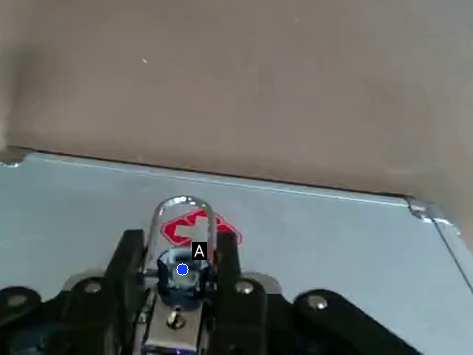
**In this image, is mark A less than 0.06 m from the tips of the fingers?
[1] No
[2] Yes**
2

